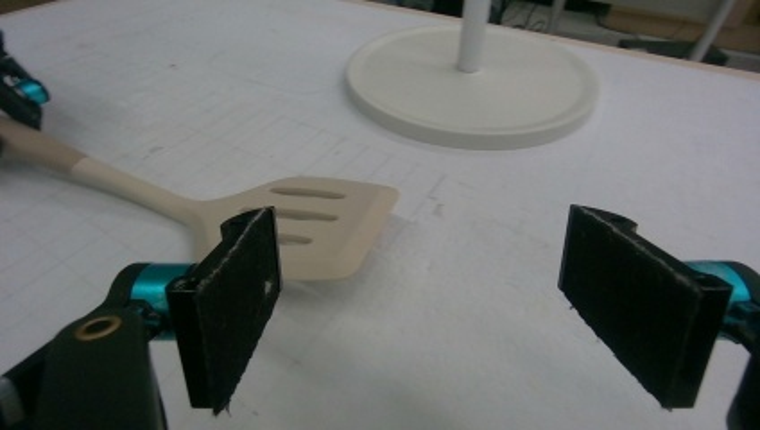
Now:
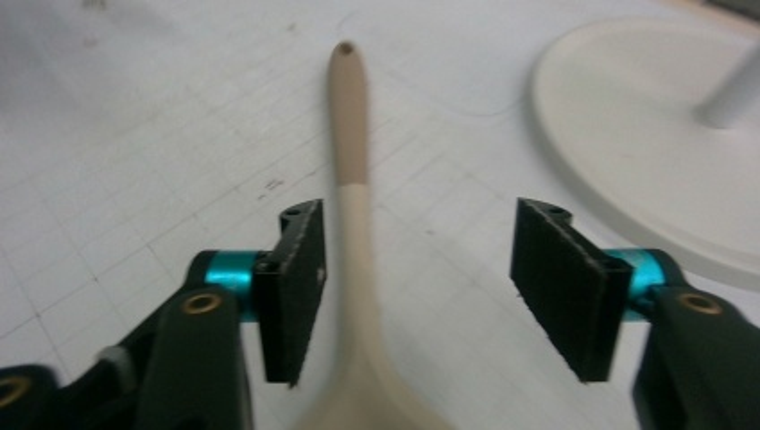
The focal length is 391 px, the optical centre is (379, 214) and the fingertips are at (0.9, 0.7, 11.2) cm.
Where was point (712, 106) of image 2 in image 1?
[460, 61]
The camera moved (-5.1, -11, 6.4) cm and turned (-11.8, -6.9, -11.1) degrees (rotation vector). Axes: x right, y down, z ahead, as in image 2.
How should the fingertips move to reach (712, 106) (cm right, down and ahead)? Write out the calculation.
In image 1: (460, 61)
Lens distortion: small
Without the rotation = (460, 61) rotated by (11.8, 6.9, 11.1) degrees = (564, -23)
Parallax in x = 564 − 712 = -148 px
Pixels from centre = 564 − 379 = 185 px
Depth = (focal length × move right − pixels from centre × move ahead) ÷ parallax = (391 × (-5.1) − 185 × 6.4) ÷ (-148) = (-1994.1 − 1184) ÷ (-148) = -3178.1 ÷ (-148) = 21.5 cm
Right of the camera ≈ 18.5 cm
Down from the camera ≈ -6.0 cm
Offset = (right, down, depth) − fingertips = (18.5, -6.0, 21.5) − (0.9, 0.7, 11.2) = (17.6, -6.7, 10.3) cm
If I closed now, would that point be between the fingertips? no
